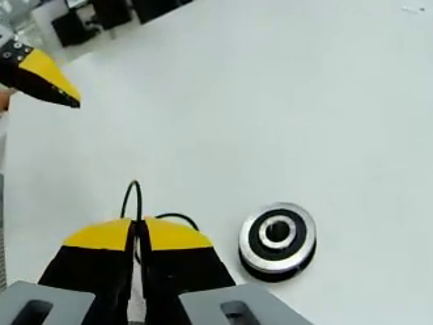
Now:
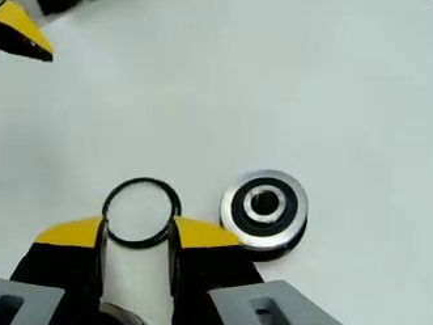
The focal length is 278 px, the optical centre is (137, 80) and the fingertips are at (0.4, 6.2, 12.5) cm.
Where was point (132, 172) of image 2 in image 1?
[157, 207]
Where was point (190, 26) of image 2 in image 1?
[207, 65]
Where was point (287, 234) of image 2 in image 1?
[297, 257]
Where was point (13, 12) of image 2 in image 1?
[40, 60]
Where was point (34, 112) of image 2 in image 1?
[63, 151]
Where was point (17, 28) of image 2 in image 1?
[45, 76]
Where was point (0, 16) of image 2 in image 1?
[28, 65]
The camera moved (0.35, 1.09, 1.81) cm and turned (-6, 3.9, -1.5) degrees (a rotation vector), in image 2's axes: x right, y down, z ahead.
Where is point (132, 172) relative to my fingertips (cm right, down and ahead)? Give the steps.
Match in image 1: (157, 207)
Lens distortion: too large to triangulate
Depth by eye ≈ 17.2 cm
Right of the camera ≈ -0.3 cm
Down from the camera ≈ 5.9 cm
From the fingertips = (right, down, depth) - fingertips = (-0.3, 5.9, 17.2) - (0.4, 6.2, 12.5) = (-0.7, -0.3, 4.7) cm
Between the fingers? no
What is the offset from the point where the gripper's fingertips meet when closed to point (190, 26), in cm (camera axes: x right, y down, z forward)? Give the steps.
Match in image 1: (207, 65)
Lens distortion: small
Without the rotation = (207, 65) rotated by (6, -3.9, 1.5) degrees = (189, 38)
Shift in y = 38 - 26 = 12 px
Pixels from centre = 38 - 80 = -42 px
Depth = (focal length × move down - pixels from centre × move ahead) / shift = (278 × 1.09 - (-42) × 1.81) / 12 = (303.02 - (-76.02)) / 12 = 379.04 / 12 = 31.6 cm
Right of the camera ≈ 6.2 cm
Down from the camera ≈ -6.2 cm
From the fingertips = (right, down, depth) - fingertips = (6.2, -6.2, 31.6) - (0.4, 6.2, 12.5) = (5.8, -12.4, 19.1) cm
Between the fingers? no
